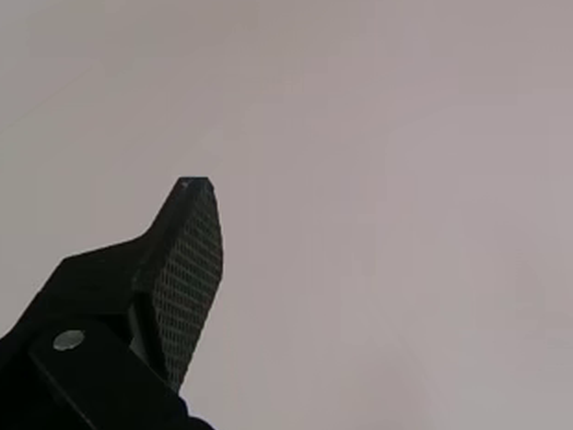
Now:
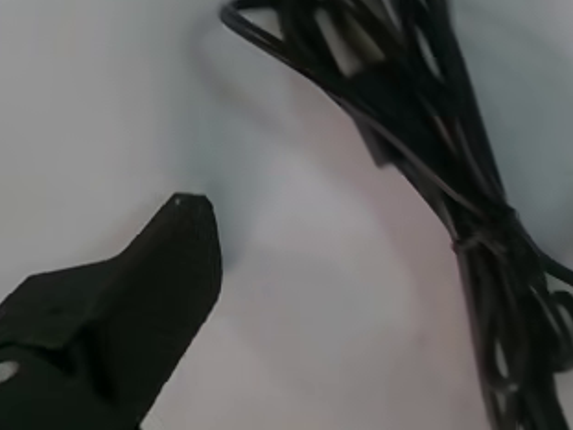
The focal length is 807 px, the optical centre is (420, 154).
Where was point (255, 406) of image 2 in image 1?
out of view
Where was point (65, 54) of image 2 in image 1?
out of view
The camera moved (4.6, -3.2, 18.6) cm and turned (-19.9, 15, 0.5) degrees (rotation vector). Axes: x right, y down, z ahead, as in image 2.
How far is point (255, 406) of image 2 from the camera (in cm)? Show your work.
In image 1: out of view, so can't triangulate
Depth ≈ 16.6 cm
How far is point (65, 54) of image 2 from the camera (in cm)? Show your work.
In image 1: out of view, so can't triangulate
Depth ≈ 16.0 cm
